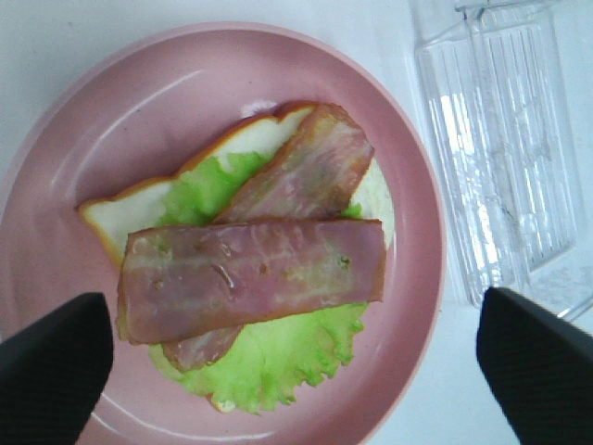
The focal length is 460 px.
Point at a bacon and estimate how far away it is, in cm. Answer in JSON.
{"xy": [192, 282], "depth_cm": 17.9}
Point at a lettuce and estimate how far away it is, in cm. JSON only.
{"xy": [279, 354], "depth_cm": 20.8}
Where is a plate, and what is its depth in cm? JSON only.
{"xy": [141, 113], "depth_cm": 19.4}
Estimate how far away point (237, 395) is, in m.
0.200
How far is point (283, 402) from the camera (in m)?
0.209
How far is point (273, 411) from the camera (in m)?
0.227
